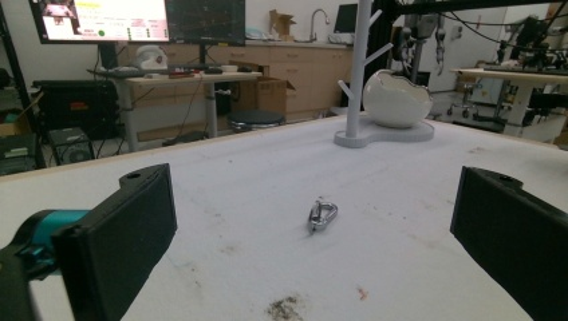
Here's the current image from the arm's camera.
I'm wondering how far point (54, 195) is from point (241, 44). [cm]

around 192.4 centimeters

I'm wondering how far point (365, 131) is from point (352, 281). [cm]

around 38.0 centimeters

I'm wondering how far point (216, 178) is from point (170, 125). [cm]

around 185.9 centimeters

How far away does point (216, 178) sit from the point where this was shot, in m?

around 0.364 meters

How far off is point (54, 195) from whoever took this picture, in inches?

around 12.1 inches

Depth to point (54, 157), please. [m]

around 1.405 meters

